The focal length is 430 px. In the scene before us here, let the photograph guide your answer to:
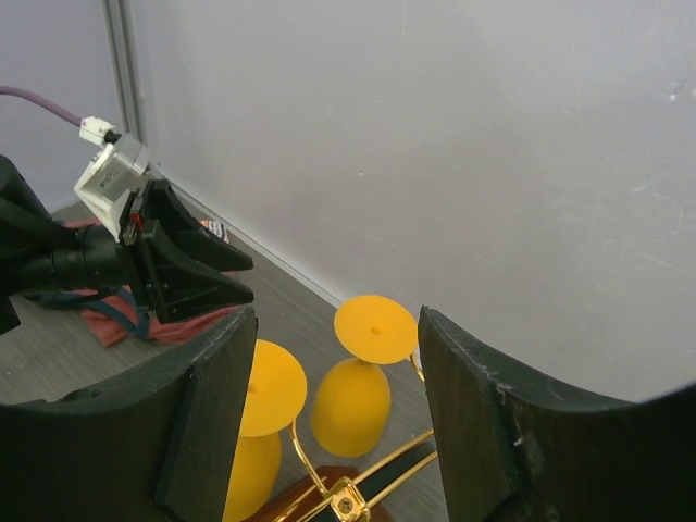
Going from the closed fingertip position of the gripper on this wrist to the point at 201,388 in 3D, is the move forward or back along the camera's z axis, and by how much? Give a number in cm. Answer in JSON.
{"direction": "back", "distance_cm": 5.4}

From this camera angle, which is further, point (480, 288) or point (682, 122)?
point (480, 288)

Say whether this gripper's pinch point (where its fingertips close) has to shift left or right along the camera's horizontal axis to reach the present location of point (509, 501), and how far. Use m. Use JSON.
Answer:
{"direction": "right", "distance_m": 0.031}

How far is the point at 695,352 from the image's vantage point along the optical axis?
437 millimetres

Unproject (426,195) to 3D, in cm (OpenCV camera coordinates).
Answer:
(10.6, -8.8, 53.4)

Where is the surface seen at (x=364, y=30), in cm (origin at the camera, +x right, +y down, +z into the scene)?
(2.5, -26.3, 47.5)

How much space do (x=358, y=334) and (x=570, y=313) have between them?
0.286 m

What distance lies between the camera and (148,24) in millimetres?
675

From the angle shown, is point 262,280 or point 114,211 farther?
point 262,280

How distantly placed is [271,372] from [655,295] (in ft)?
1.294

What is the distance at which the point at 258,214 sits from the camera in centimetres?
75.2

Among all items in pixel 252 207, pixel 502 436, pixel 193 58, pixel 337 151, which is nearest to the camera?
pixel 502 436

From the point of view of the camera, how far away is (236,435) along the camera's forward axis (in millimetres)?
126

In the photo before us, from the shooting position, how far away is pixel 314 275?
74.4 centimetres

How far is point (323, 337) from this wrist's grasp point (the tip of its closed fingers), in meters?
0.522

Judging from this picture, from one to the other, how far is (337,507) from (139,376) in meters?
0.189

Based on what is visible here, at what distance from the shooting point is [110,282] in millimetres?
366

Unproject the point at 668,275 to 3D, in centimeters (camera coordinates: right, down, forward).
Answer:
(32.1, 1.0, 41.6)

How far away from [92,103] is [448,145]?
0.633m

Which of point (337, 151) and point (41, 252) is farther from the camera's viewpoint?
point (337, 151)

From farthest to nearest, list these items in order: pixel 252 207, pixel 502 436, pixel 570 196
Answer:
pixel 252 207 > pixel 570 196 > pixel 502 436

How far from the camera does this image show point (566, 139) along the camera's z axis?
411 millimetres

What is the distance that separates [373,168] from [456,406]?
48.7cm

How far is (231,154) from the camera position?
0.717 meters

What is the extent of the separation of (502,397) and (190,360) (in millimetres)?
66

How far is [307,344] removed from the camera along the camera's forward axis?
0.648 m

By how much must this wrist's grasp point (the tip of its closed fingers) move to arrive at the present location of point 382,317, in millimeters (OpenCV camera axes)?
(38, 28, 237)
